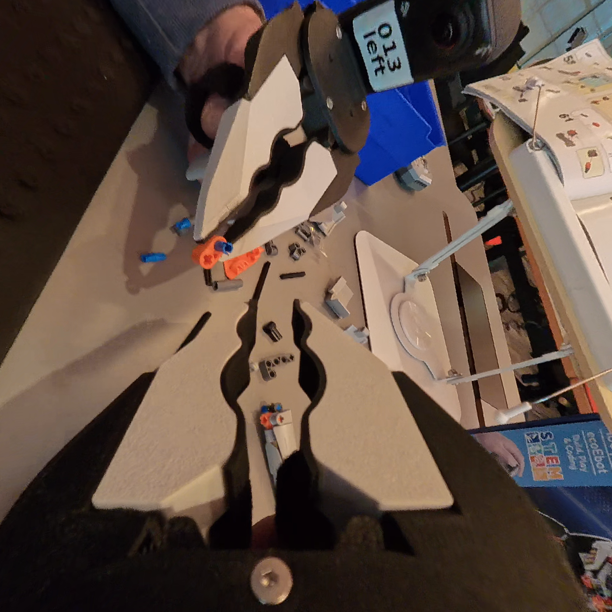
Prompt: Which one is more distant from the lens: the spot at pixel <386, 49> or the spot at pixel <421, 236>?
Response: the spot at pixel <421, 236>

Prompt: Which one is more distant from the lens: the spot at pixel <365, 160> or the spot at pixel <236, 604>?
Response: the spot at pixel <365, 160>

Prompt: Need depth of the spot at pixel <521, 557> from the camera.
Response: approx. 5.6 centimetres

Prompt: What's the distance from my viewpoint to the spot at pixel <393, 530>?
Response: approx. 6.0 centimetres

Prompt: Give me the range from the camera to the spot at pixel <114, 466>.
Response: approx. 6.3 centimetres

